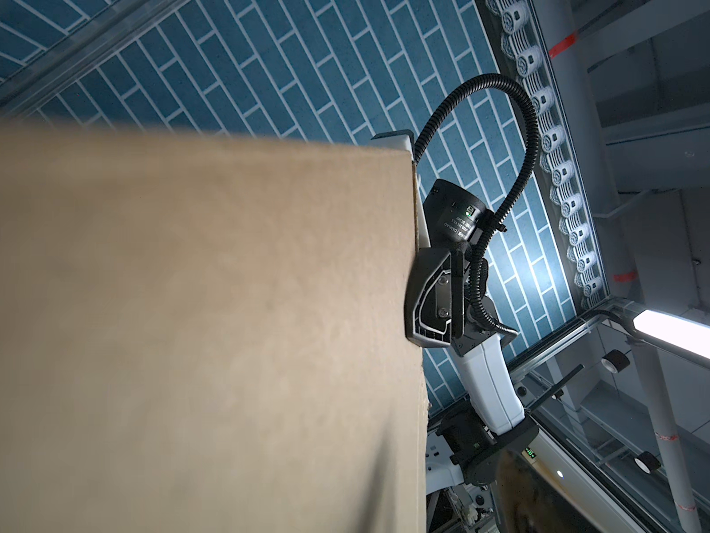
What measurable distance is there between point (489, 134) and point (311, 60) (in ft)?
1.280

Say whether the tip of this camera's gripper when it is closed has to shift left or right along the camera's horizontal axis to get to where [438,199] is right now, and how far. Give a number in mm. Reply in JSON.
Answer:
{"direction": "right", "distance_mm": 81}

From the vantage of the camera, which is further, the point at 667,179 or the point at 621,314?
the point at 667,179

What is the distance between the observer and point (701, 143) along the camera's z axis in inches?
70.90

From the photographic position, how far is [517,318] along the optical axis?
759mm

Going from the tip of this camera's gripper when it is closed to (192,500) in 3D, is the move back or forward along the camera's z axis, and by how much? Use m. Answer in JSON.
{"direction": "back", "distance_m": 0.044}

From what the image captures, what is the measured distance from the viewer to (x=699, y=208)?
80.36 inches

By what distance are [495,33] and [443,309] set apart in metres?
0.658

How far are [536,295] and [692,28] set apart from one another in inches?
93.15

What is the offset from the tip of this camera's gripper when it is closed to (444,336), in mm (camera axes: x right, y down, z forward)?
(63, -11, 120)

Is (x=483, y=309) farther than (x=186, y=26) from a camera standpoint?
No

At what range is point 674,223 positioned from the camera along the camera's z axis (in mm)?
2210

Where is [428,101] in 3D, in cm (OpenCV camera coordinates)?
(15.1, -31.0, 63.3)

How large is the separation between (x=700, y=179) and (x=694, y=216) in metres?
0.359

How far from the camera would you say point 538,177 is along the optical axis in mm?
698

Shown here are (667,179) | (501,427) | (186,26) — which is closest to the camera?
(501,427)

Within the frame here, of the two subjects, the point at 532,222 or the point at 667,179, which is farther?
the point at 667,179

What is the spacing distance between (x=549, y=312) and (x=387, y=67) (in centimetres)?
67.9

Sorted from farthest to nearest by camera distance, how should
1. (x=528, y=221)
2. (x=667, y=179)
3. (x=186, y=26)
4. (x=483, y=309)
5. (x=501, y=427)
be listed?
(x=667, y=179) > (x=528, y=221) > (x=186, y=26) > (x=501, y=427) > (x=483, y=309)

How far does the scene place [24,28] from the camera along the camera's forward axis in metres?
0.463

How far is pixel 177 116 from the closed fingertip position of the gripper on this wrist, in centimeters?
67.1

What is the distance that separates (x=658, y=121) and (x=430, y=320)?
2922mm

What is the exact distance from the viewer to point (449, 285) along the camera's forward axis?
21.3 cm

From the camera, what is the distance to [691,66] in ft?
6.402

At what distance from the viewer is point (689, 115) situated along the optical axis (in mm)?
1897

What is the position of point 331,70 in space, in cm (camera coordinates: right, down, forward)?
(-4.4, -34.3, 60.0)

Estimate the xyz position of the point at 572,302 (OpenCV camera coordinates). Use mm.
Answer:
(583, 93, 782)
